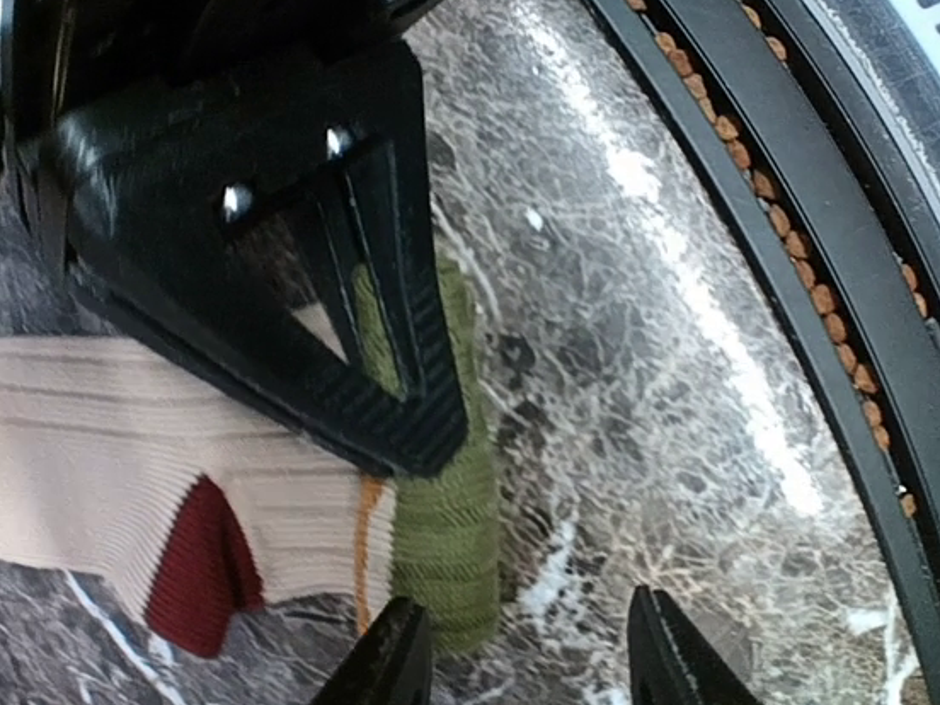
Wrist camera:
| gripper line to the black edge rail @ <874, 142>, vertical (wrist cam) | 7.4 centimetres up |
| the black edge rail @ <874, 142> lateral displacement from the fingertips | 9.7 centimetres to the right |
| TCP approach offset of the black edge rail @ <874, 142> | 8.4 centimetres |
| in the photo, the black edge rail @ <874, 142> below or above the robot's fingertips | above |
